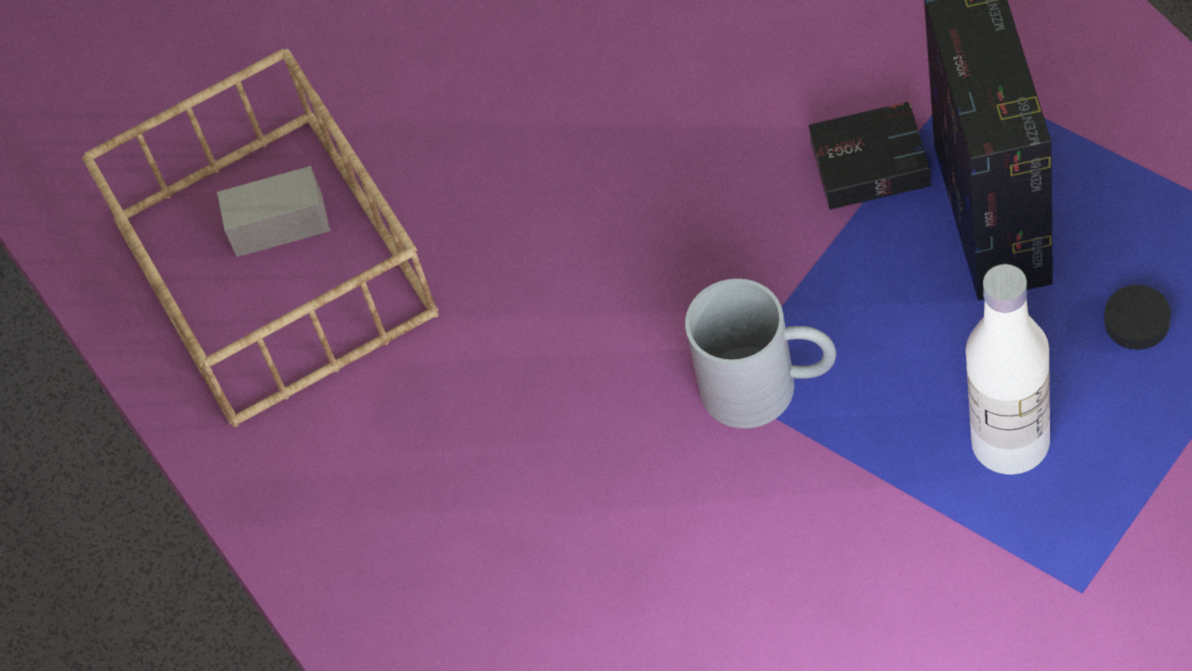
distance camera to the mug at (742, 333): 2.27 m.
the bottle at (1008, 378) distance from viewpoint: 2.08 m.
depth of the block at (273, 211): 2.38 m.
